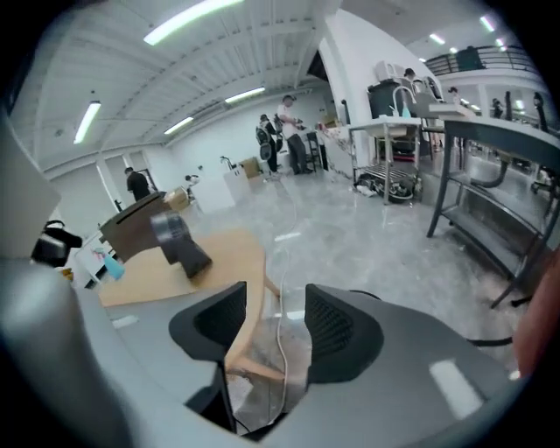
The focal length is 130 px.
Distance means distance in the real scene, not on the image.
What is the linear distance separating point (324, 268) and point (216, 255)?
0.617 m

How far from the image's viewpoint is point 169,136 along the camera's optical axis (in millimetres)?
3489

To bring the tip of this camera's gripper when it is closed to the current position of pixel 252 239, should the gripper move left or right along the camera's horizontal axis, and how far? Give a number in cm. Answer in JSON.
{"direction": "left", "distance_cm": 7.2}

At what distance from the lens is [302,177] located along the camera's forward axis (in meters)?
2.491

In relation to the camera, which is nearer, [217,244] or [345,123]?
[217,244]

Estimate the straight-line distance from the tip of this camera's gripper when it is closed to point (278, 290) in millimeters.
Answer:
667

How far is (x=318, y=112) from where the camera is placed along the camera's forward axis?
11.598ft

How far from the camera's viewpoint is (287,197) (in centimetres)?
182.3

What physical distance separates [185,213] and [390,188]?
387.6cm

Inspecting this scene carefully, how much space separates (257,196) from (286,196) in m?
0.626

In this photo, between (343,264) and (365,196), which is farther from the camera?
(365,196)

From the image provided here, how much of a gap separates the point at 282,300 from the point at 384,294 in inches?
20.58

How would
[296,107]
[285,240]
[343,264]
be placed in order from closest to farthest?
[343,264], [285,240], [296,107]

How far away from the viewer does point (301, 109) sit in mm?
3526

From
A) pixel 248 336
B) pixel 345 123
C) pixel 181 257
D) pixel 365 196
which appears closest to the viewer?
pixel 248 336

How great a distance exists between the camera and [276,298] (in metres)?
0.662

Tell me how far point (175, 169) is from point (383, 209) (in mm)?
6345

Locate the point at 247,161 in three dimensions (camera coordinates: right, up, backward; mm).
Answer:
(-1025, 1941, -4073)

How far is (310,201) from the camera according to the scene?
1510 millimetres

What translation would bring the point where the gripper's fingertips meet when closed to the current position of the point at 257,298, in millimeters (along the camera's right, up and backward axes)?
(-32, -96, -119)

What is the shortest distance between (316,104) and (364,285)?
508.7 cm

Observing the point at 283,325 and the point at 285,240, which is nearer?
the point at 283,325

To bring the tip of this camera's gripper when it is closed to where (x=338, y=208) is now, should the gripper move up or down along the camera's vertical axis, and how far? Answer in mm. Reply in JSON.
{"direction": "up", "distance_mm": 165}

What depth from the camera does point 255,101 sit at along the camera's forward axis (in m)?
3.266

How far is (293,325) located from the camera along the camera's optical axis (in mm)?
521

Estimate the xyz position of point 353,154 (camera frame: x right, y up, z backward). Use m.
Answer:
(0.928, 0.816, -1.403)

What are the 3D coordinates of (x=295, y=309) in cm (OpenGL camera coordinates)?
(8.6, -45.1, -58.5)
